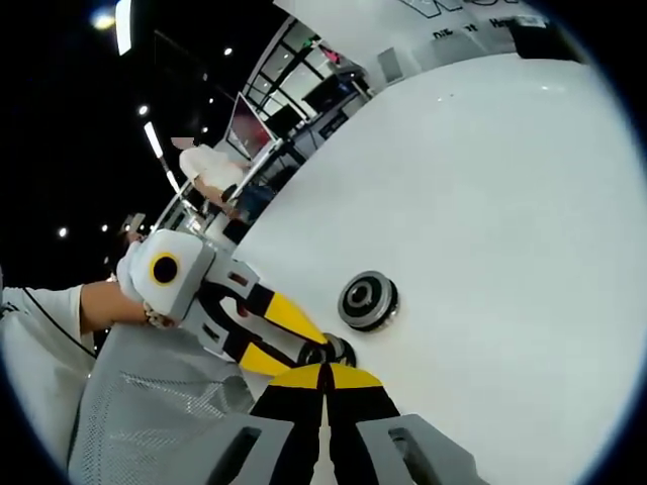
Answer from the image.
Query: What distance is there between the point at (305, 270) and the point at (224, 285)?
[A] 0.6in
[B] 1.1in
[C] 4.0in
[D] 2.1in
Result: [C]
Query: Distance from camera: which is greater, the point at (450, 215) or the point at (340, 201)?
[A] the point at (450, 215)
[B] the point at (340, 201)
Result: [B]
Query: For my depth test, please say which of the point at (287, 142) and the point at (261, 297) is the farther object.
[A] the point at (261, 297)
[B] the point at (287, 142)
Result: [B]
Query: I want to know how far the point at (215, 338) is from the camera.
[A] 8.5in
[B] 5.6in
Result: [B]
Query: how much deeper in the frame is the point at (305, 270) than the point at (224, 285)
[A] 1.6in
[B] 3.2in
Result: [B]
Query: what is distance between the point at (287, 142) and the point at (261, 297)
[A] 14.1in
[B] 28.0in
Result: [B]
